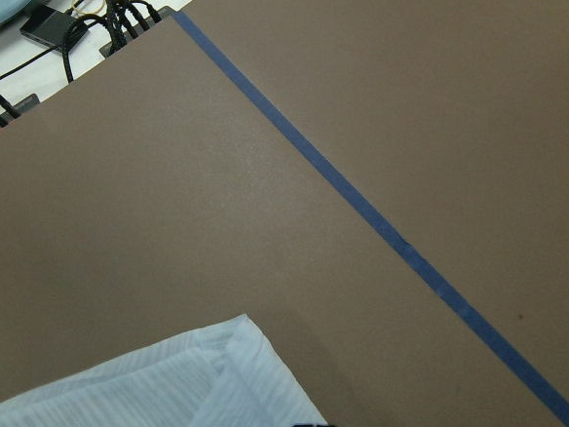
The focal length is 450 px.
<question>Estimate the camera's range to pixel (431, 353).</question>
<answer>~25.7cm</answer>
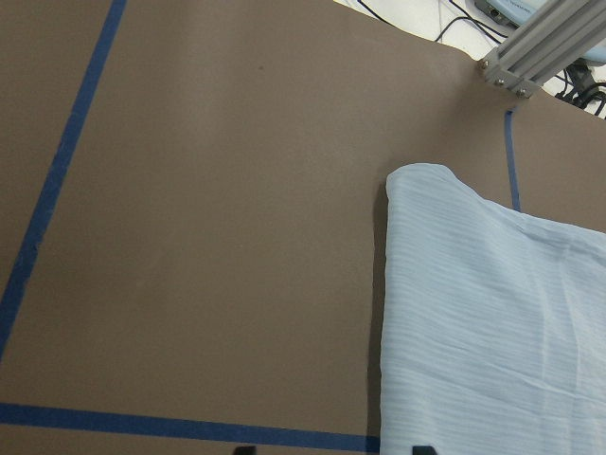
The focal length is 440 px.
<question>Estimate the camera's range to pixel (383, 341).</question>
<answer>~32.7cm</answer>
